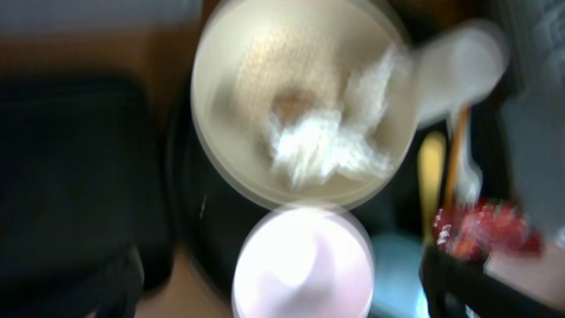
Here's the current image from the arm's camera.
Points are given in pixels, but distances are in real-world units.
| Euclidean pixel [545, 160]–pixel [94, 217] | 17.4 inches. |
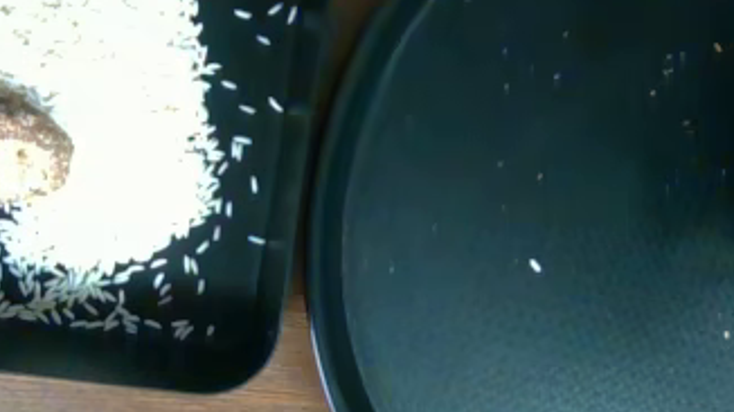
| Euclidean pixel [388, 187]–pixel [410, 260] | 1.2 inches. |
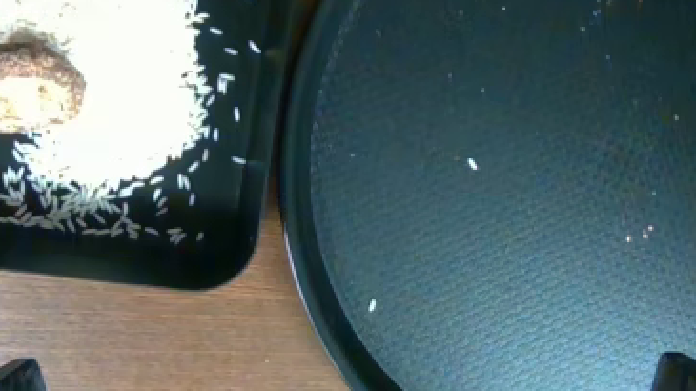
| Euclidean pixel [491, 294]–pixel [655, 361] | 4.3 inches. |
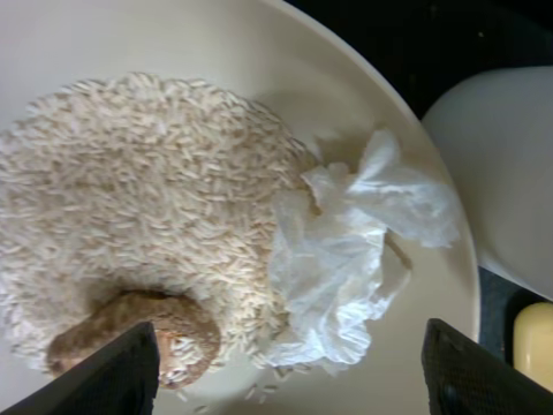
| Euclidean pixel [176, 115]–pixel [371, 270] | 3.4 inches. |
